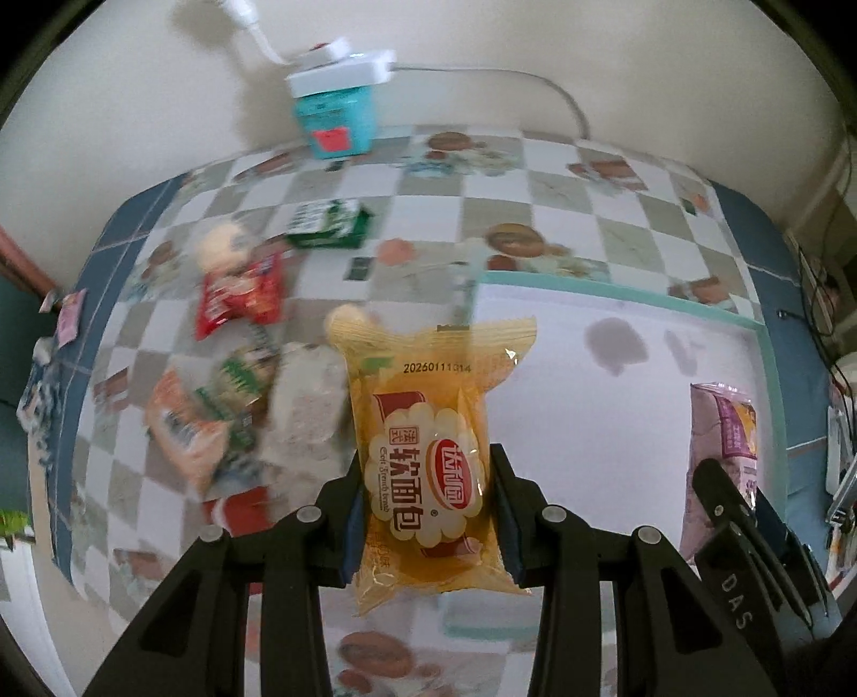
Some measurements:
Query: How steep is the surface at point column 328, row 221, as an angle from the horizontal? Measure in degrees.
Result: 5
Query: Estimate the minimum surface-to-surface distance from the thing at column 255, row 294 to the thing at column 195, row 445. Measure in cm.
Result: 3.3
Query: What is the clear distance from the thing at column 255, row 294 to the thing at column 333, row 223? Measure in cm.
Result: 1.7
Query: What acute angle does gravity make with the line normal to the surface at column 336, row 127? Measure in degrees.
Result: 82
